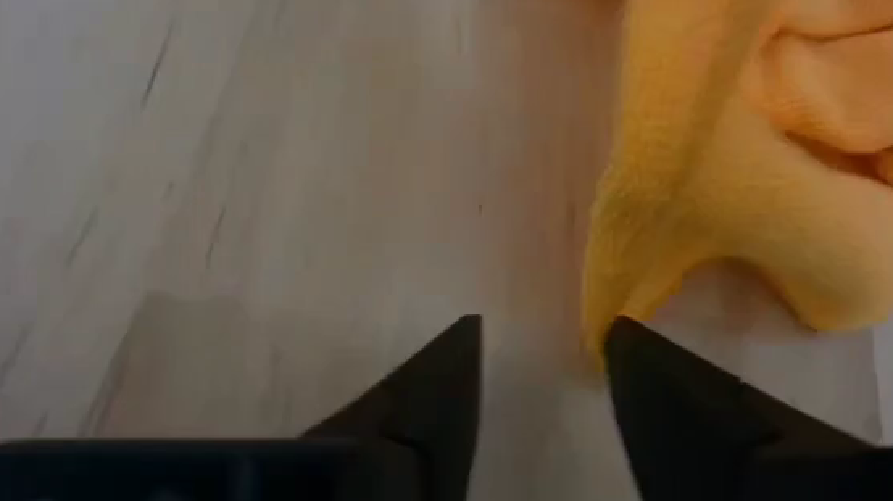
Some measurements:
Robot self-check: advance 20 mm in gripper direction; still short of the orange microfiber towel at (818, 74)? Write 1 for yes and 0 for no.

1

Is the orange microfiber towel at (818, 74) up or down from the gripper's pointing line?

up

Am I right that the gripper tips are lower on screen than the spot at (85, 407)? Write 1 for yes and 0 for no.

0

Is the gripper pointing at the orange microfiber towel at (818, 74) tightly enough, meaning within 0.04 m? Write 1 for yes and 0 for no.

0

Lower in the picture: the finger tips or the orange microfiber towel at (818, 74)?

the finger tips

